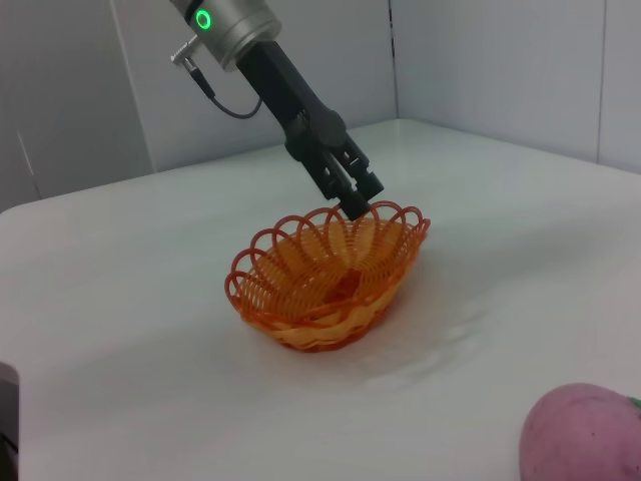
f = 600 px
**Question:** Do you think the spot at pixel 45,302 or the spot at pixel 84,40 is closer to the camera?
**Answer:** spot at pixel 45,302

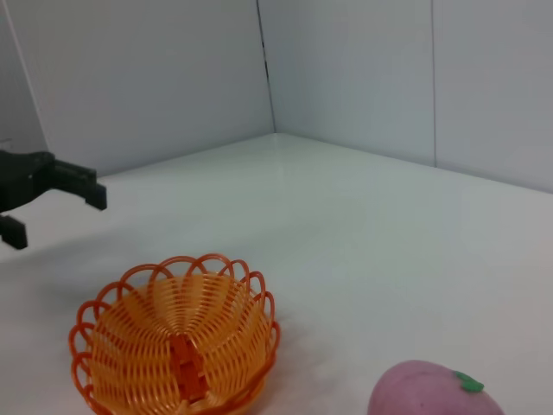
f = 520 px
**Question:** Do you think the spot at pixel 301,180 or the spot at pixel 63,89 is closer to the camera?
**Answer:** spot at pixel 301,180

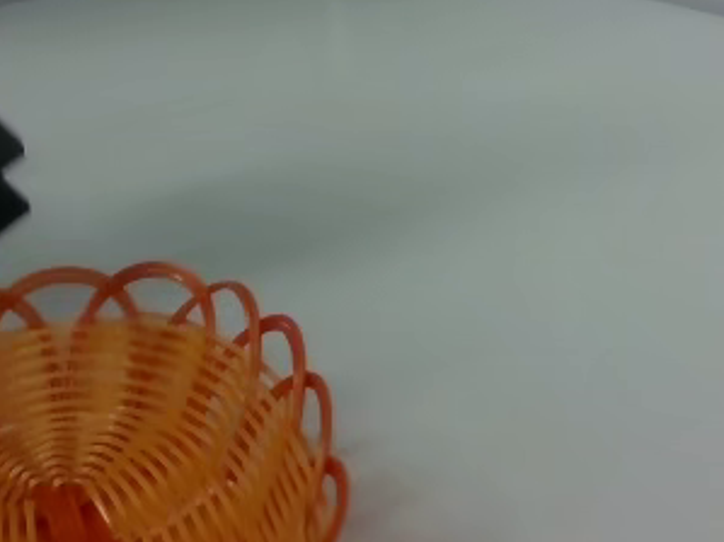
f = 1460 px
**Question:** Do you think the spot at pixel 608,296 or the spot at pixel 521,56 is closer to the camera?
**Answer:** spot at pixel 608,296

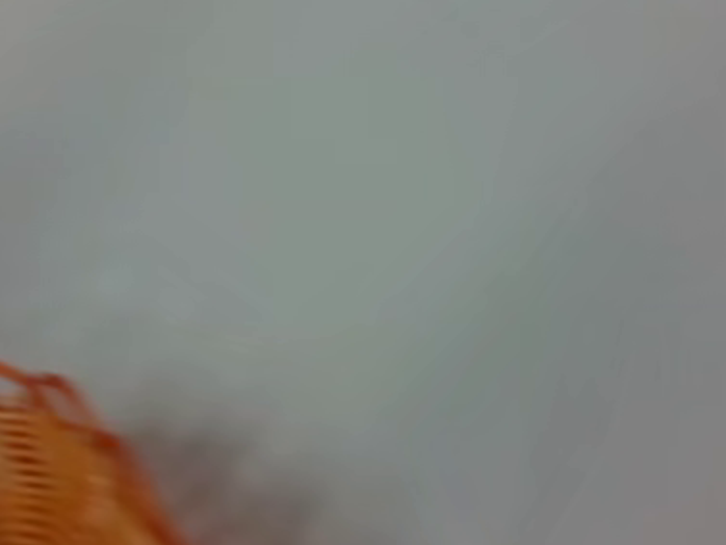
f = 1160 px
**Question:** Do you think the spot at pixel 118,495 or the spot at pixel 480,112 is closer to the camera?
**Answer:** spot at pixel 118,495

